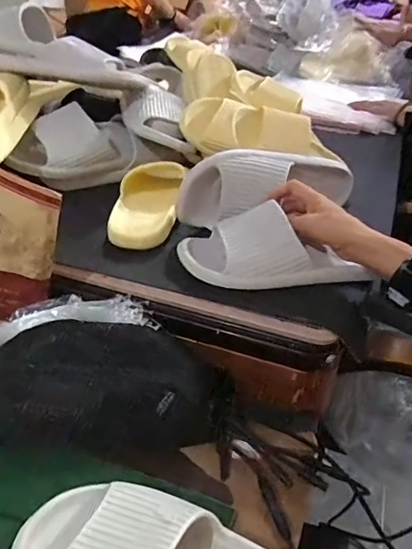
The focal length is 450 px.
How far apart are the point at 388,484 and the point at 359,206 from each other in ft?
2.689

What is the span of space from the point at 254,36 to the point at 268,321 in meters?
1.423

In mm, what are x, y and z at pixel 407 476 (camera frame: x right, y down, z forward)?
(316, 317, 687)

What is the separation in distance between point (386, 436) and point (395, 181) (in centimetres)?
75.4

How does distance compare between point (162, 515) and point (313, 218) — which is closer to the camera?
point (162, 515)

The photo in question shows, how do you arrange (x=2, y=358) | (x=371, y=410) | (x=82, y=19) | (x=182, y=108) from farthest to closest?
(x=82, y=19)
(x=182, y=108)
(x=371, y=410)
(x=2, y=358)

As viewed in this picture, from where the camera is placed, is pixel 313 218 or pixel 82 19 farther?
pixel 82 19

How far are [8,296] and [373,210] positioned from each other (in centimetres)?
106.0

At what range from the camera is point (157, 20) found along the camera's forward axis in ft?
6.761

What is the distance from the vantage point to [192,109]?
0.765 m

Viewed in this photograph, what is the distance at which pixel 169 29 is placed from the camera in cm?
212.2

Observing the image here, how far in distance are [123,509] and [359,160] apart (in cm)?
106.4

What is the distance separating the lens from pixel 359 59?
5.304 feet

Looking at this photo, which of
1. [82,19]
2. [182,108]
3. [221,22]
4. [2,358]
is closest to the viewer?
[2,358]

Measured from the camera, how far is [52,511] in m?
0.399

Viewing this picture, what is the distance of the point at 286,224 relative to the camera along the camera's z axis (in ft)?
1.790

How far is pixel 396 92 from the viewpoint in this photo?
1469 millimetres

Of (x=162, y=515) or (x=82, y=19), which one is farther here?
(x=82, y=19)

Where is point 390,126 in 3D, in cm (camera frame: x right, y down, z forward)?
(48.2, -38.5, 116.6)

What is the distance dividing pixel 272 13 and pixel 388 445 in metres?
1.563

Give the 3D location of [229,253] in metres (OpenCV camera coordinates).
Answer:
(0.029, -0.025, 0.540)

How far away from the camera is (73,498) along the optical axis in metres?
0.409

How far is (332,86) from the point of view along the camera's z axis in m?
1.437
